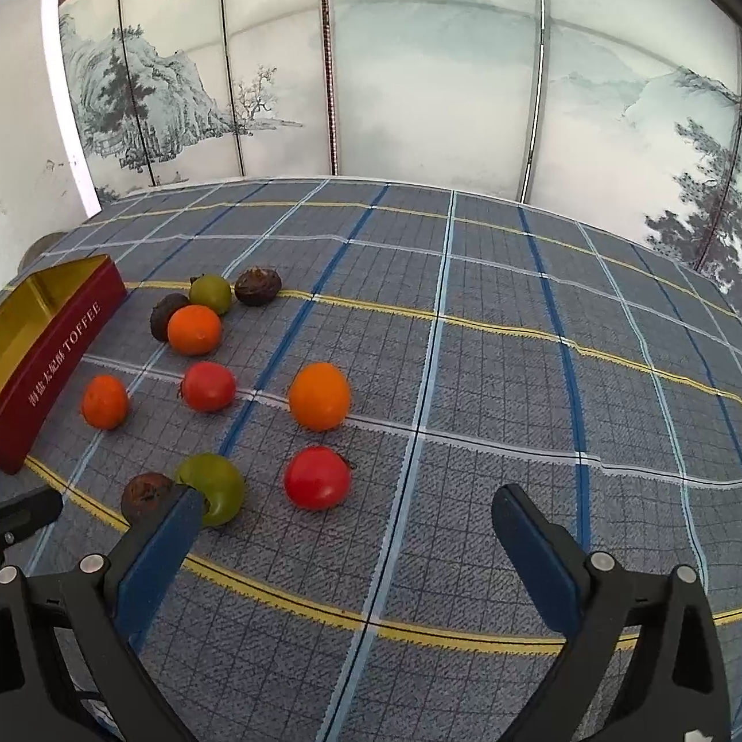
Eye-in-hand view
The depth at the small dark fruit near <258, 287> is 10.8 in.
The real width of the red tomato near <315, 478> is roughly 1.2 in.
